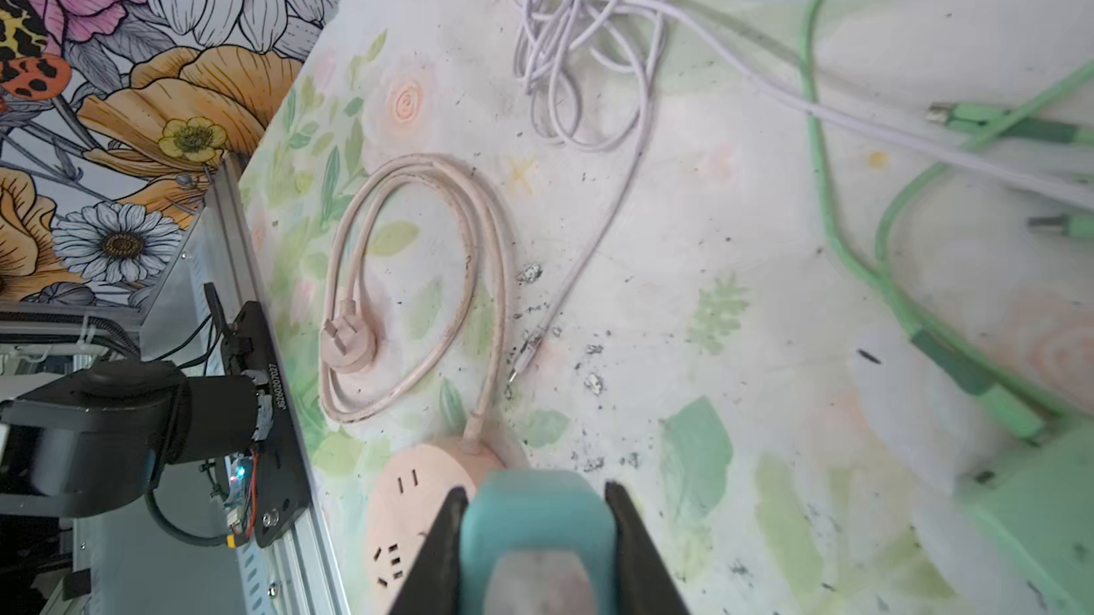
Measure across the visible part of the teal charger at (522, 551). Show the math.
Physical size ~ 2.5 cm
Edges: (460, 551), (615, 551)
Size in the image = 615 - 460 = 155 px
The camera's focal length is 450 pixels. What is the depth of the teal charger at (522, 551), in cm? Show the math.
Distance = focal length * physical size / size in the image = 450 * 2.5 / 155 = 7.3 cm
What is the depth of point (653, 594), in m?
0.063
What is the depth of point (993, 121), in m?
0.154
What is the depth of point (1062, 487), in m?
0.121
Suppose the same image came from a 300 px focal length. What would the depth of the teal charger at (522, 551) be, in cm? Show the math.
Distance = focal length * physical size / size in the image = 300 * 2.5 / 155 = 4.8 cm
